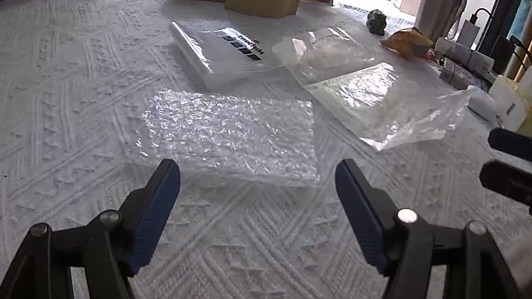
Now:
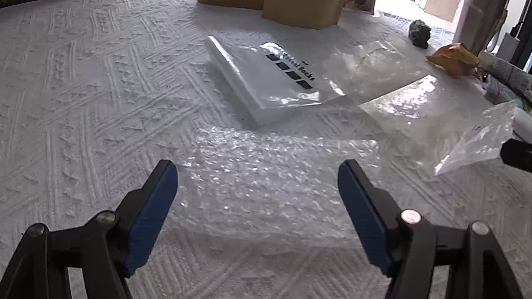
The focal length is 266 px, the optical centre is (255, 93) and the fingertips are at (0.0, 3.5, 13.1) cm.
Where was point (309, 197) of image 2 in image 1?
[244, 141]
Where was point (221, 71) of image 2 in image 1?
[181, 49]
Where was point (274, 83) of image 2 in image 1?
[226, 57]
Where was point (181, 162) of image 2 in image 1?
[139, 116]
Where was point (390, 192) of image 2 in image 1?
[324, 146]
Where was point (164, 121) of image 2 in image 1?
[129, 87]
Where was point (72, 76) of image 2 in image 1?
[55, 56]
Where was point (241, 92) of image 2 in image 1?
[195, 64]
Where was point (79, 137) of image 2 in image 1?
[59, 101]
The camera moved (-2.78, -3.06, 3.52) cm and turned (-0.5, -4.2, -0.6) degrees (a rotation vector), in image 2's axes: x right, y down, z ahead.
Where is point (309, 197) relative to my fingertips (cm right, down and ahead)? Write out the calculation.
Same point in image 1: (244, 141)
Lens distortion: too large to triangulate
Depth ~ 15.8 cm
Right of the camera ~ 3.4 cm
Down from the camera ~ 6.6 cm
From the fingertips = (right, down, depth) - fingertips = (3.4, 6.6, 15.8) - (0.0, 3.5, 13.1) = (3.4, 3.1, 2.7) cm
Would closing now pinch that exact spot? no
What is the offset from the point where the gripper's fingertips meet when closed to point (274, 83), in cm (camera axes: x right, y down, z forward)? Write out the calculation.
Same point in image 1: (226, 57)
Lens distortion: small
Without the rotation = (226, 57) rotated by (0.5, 4.2, 0.6) degrees = (246, 55)
Disparity in x = 246 - 274 = -28 px
Pixels from centre = 246 - 255 = -9 px
Depth = (focal length * move right - pixels from centre * move ahead) / disparity = (266 * (-2.78) - (-9) * 3.52) / (-28) = (-739.48 - (-31.68)) / (-28) = -707.8 / (-28) = 25.3 cm
Right of the camera = (x - centre x) * depth / focal length = (274 - 255) * 25.3 / 266 = 1.8 cm
Down from the camera = (y - centre y) * depth / focal length = (83 - 93) * 25.3 / 266 = -1.0 cm
From the fingertips = (right, down, depth) - fingertips = (1.8, -1.0, 25.3) - (0.0, 3.5, 13.1) = (1.8, -4.5, 12.2) cm
Would closing now pinch that exact spot? no
